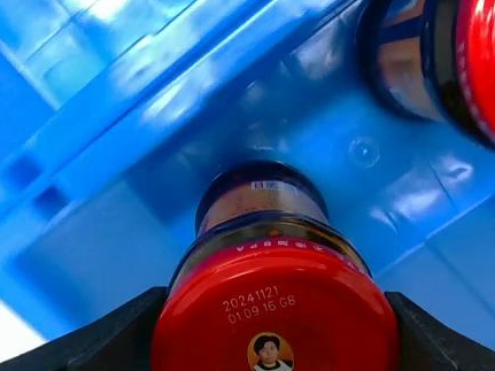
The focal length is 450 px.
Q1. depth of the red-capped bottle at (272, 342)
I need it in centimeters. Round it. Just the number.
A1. 11

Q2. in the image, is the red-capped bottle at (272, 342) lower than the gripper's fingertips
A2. yes

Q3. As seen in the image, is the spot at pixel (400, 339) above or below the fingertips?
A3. below

